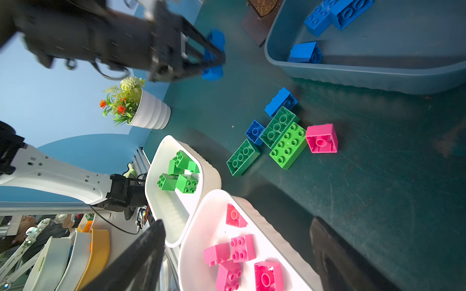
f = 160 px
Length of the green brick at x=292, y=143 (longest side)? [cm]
Somewhere around 6.1 cm.
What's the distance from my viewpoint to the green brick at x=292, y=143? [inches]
9.6 in, roughly.
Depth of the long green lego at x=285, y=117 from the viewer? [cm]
It's 26.8 cm away.
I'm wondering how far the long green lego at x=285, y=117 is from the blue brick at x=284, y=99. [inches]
Around 1.1 in.
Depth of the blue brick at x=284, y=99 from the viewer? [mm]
Depth: 264 mm.
